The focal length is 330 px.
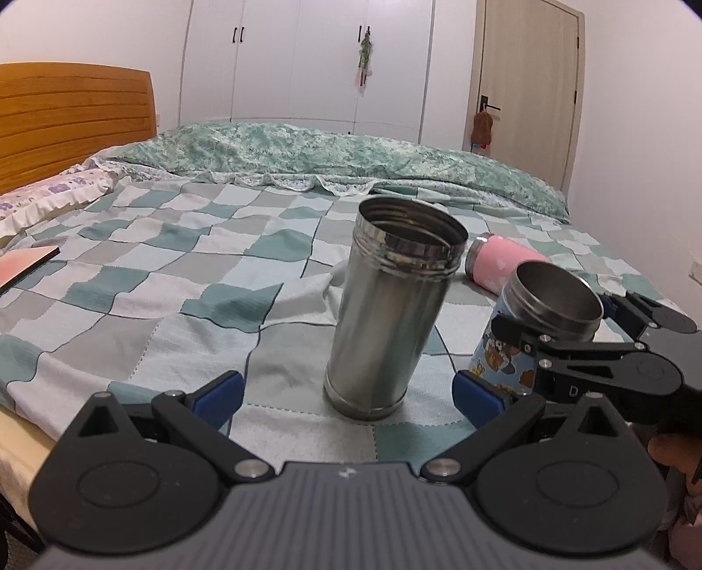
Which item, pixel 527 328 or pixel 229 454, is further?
pixel 527 328

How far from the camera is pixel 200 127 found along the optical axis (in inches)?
41.27

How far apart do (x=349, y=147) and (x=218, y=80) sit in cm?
157.2

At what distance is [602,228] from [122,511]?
245.0 centimetres

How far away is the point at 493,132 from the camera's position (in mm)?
1916

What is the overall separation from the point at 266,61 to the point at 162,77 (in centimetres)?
72.8

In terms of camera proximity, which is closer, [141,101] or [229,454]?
[229,454]

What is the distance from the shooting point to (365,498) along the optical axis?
5.3cm

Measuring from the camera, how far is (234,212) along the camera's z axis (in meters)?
0.670

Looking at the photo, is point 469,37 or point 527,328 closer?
point 527,328

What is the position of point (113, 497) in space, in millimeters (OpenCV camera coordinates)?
(-46, 40, 42)

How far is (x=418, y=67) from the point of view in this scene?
174.7cm

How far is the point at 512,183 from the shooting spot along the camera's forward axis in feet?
3.216

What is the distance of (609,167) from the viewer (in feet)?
5.153

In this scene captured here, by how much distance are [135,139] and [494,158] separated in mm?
2297

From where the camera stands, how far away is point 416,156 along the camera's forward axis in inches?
38.85

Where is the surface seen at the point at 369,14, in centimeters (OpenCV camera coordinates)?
(12.4, -182.9, 157.6)
